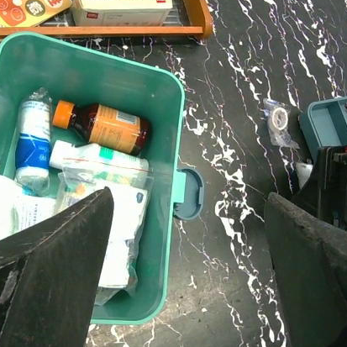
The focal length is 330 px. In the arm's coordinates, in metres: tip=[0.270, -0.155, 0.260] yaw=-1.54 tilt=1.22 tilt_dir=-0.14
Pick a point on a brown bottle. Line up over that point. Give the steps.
Brown bottle: pixel (108, 126)
Going straight down, the gripper lands at: (98, 237)
Error right in the image ≈ -0.007 m (measured parallel to the ground, though from here the point appears right of the landing spot)
Error up in the image ≈ 0.111 m
Image right, in the arm's axes = (cos(yaw), sin(yaw)) = (cos(-1.54), sin(-1.54)) = (0.031, -1.000)
Image up, in the arm's axes = (-sin(yaw), cos(yaw)) = (1.000, 0.031)
Move = error right · image right + error up · image up = -0.007 · (0.031, -1.000) + 0.111 · (1.000, 0.031) = (0.111, 0.010) m
Goal = tip + move = (0.270, -0.155) + (0.111, 0.010) = (0.381, -0.145) m
Distance to move = √(0.111² + 0.010²) = 0.111 m
Lined up to begin with (within 0.02 m)? 0.111 ≥ 0.02, so no
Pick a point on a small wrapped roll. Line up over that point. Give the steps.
Small wrapped roll: pixel (279, 117)
Going straight down, the gripper lands at: (98, 237)
Error right in the image ≈ 0.254 m
Error up in the image ≈ 0.186 m
Image right, in the arm's axes = (cos(yaw), sin(yaw)) = (cos(-1.54), sin(-1.54)) = (0.031, -1.000)
Image up, in the arm's axes = (-sin(yaw), cos(yaw)) = (1.000, 0.031)
Move = error right · image right + error up · image up = 0.254 · (0.031, -1.000) + 0.186 · (1.000, 0.031) = (0.194, -0.248) m
Goal = tip + move = (0.270, -0.155) + (0.194, -0.248) = (0.464, -0.403) m
Distance to move = √(0.194² + (-0.248)²) = 0.315 m
Lined up to begin with (within 0.02 m)? 0.315 ≥ 0.02, so no
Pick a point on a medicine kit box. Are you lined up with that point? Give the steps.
Medicine kit box: pixel (177, 147)
Going straight down, the gripper lands at: (98, 237)
Error right in the image ≈ 0.041 m
Error up in the image ≈ 0.069 m
Image right, in the arm's axes = (cos(yaw), sin(yaw)) = (cos(-1.54), sin(-1.54)) = (0.031, -1.000)
Image up, in the arm's axes = (-sin(yaw), cos(yaw)) = (1.000, 0.031)
Move = error right · image right + error up · image up = 0.041 · (0.031, -1.000) + 0.069 · (1.000, 0.031) = (0.070, -0.039) m
Goal = tip + move = (0.270, -0.155) + (0.070, -0.039) = (0.340, -0.194) m
Distance to move = √(0.070² + (-0.039)²) = 0.080 m
Lined up (within 0.02 m)? 0.080 ≥ 0.02, so no
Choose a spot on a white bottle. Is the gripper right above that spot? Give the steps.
White bottle: pixel (33, 134)
Going straight down, the gripper lands at: (98, 237)
Error right in the image ≈ -0.078 m
Error up in the image ≈ 0.093 m
Image right, in the arm's axes = (cos(yaw), sin(yaw)) = (cos(-1.54), sin(-1.54)) = (0.031, -1.000)
Image up, in the arm's axes = (-sin(yaw), cos(yaw)) = (1.000, 0.031)
Move = error right · image right + error up · image up = -0.078 · (0.031, -1.000) + 0.093 · (1.000, 0.031) = (0.091, 0.081) m
Goal = tip + move = (0.270, -0.155) + (0.091, 0.081) = (0.361, -0.074) m
Distance to move = √(0.091² + 0.081²) = 0.122 m
Lined up (within 0.02 m)? 0.122 ≥ 0.02, so no
